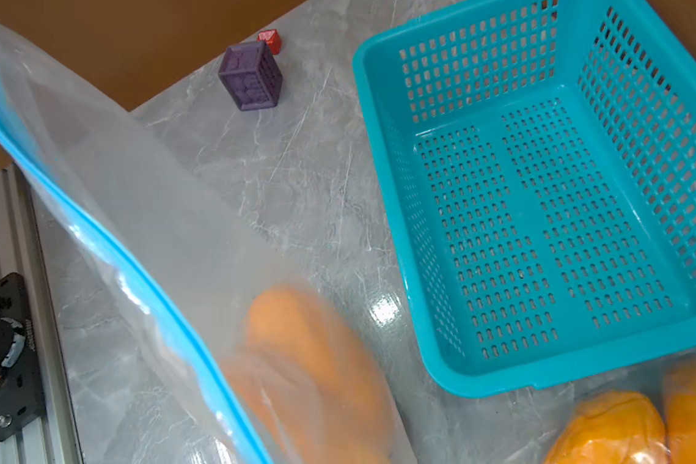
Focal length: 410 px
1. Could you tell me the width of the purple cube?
72 mm.
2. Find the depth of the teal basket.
395 mm.
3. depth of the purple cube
519 mm.
